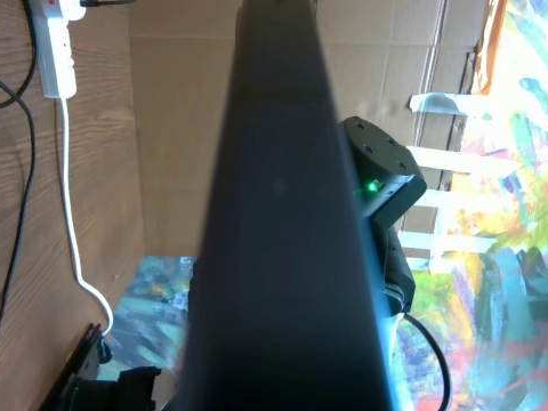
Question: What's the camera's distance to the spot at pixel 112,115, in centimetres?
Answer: approximately 75.8 centimetres

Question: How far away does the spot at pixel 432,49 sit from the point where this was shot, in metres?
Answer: approximately 0.954 metres

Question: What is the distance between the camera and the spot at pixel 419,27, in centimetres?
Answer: approximately 93.5 centimetres

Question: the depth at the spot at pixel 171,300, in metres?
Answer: approximately 1.136 metres

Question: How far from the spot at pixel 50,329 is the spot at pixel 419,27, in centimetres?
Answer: approximately 101.2 centimetres

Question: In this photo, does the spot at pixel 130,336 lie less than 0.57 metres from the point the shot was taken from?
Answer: no

